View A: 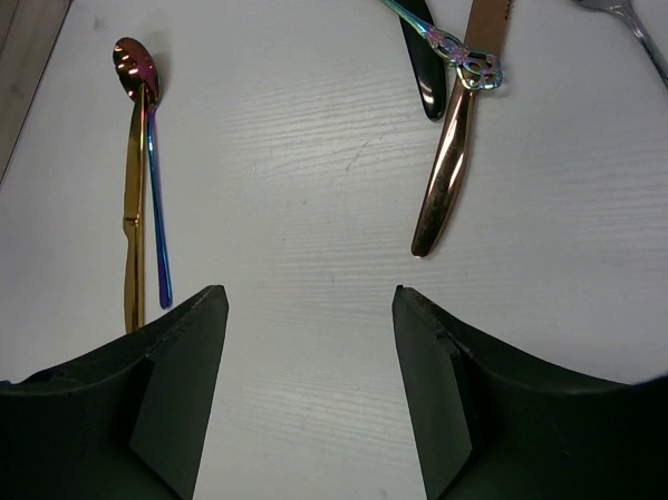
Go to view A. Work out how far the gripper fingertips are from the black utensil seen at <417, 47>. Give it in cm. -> 16.5 cm
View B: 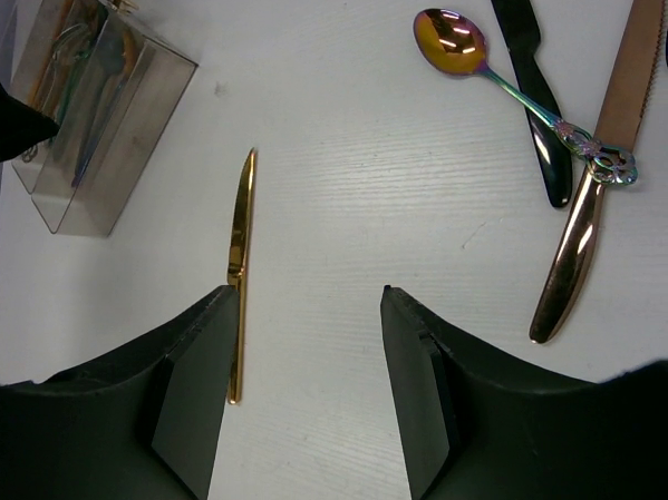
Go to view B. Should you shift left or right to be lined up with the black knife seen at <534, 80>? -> Right
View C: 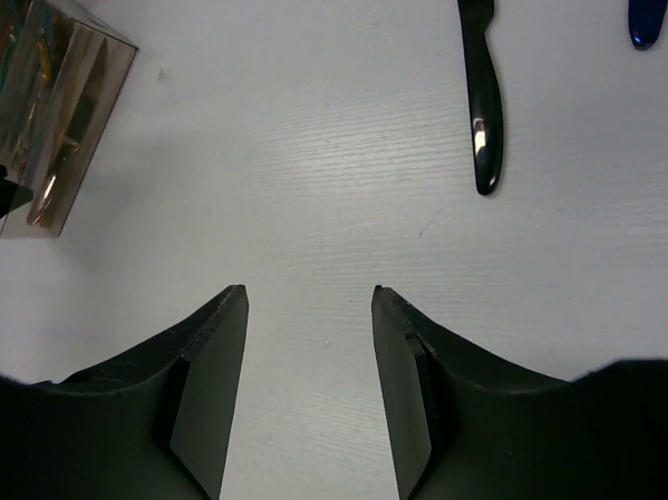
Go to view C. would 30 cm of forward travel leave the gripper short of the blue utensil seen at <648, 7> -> No
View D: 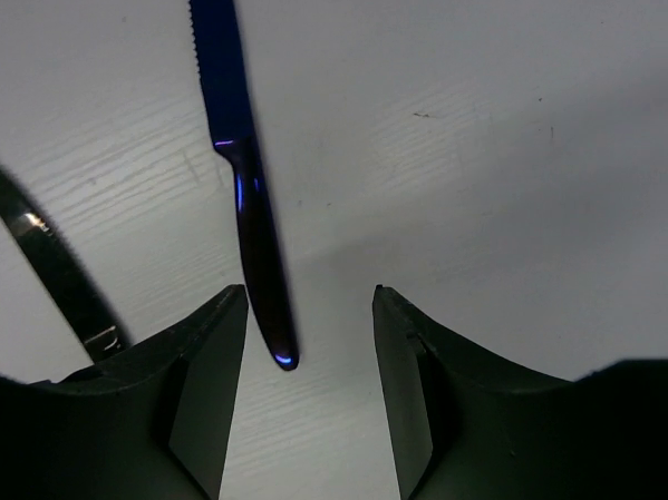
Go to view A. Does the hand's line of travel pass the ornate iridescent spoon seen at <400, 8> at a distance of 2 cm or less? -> No
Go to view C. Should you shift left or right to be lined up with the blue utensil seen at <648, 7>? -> Right
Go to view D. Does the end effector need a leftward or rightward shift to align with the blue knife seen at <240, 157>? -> Left
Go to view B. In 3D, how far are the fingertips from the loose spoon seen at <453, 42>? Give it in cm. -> 21.1 cm
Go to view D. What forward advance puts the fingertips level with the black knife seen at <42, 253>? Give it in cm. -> 4.1 cm
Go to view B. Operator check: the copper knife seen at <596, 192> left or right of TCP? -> Right
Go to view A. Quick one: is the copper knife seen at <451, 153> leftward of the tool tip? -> No
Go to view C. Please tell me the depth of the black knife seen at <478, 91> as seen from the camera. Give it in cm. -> 24.4 cm
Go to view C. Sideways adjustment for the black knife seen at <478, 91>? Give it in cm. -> Right by 9.5 cm
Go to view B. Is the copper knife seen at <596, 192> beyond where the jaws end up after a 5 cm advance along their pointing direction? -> Yes
